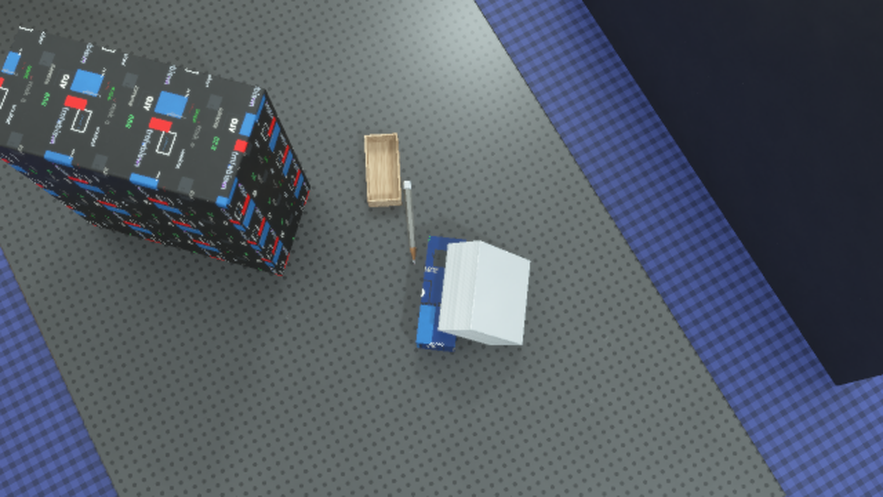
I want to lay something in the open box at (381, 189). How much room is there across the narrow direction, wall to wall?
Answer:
1.2 in
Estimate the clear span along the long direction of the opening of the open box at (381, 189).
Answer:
2.6 in
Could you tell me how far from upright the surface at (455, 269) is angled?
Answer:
49 deg
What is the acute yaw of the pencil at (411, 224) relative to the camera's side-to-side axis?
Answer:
84 deg
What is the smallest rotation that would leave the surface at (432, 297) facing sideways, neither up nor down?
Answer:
90 deg
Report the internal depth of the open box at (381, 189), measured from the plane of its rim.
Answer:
0.7 in
